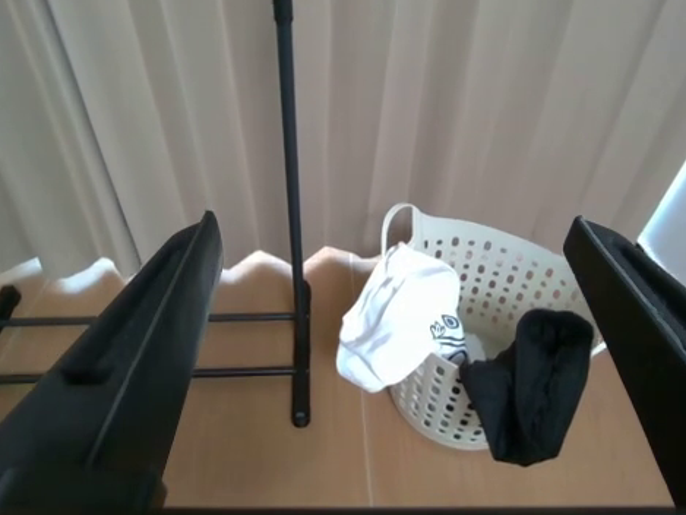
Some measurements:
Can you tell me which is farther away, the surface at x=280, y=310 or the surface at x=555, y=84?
the surface at x=280, y=310
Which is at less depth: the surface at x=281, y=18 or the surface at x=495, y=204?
the surface at x=281, y=18
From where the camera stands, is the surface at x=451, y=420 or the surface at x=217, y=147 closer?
the surface at x=451, y=420
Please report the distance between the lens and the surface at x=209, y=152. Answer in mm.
1097 millimetres
